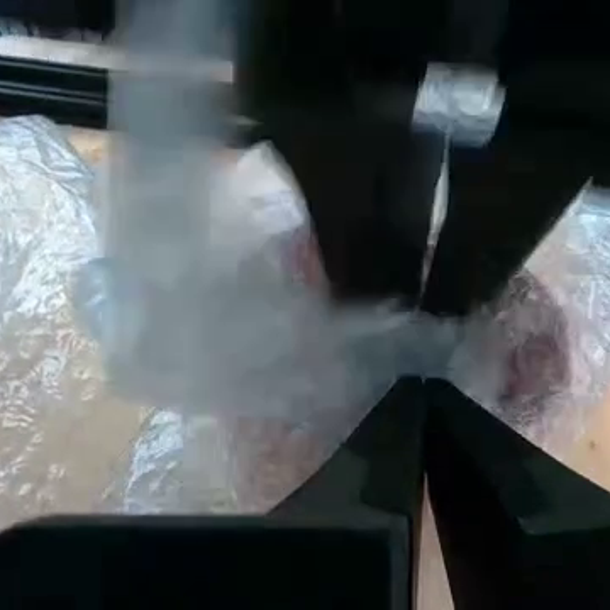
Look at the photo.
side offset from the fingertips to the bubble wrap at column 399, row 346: Left 0.5 cm
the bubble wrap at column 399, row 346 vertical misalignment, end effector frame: Up 0.6 cm
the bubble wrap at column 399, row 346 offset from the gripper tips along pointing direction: 1.7 cm
